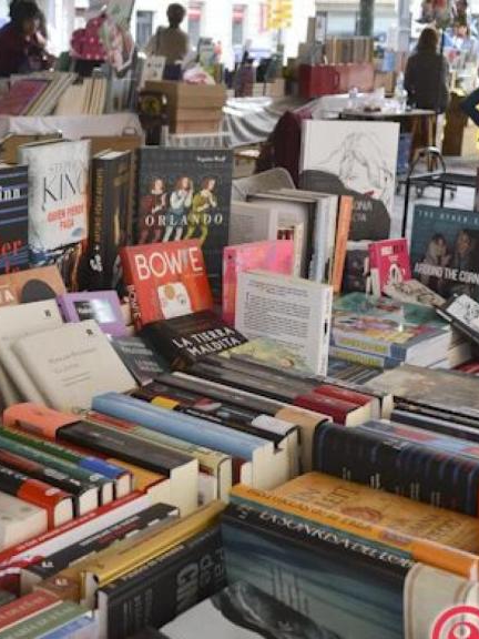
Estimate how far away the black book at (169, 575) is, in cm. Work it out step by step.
Edge pixels: (100, 624), (223, 556)
True span ≈ 14.8 cm
Apparent span = √((223 − 100)² + (624 − 556)²) = 141 px
Focal length ≈ 1080 px
Distance = focal length × true span / apparent span = 1080 × 14.8 / 141 = 113.4 cm
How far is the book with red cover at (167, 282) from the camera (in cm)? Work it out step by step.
Edge pixels: (126, 288), (206, 272)
True span ≈ 16.9 cm
Apparent span = √((206 − 126)² + (288 − 272)²) = 82 px
Distance = focal length × true span / apparent span = 1080 × 16.9 / 82 = 222.6 cm
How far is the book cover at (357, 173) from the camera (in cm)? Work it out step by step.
Edge pixels: (380, 121), (381, 237)
True span ≈ 30.8 cm
Apparent span = √((381 − 380)² + (237 − 121)²) = 116 px
Distance = focal length × true span / apparent span = 1080 × 30.8 / 116 = 286.8 cm
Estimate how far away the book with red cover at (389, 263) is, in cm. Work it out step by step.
Edge pixels: (387, 239), (386, 293)
True span ≈ 13.5 cm
Apparent span = √((387 − 386)² + (293 − 239)²) = 54 px
Distance = focal length × true span / apparent span = 1080 × 13.5 / 54 = 270.0 cm
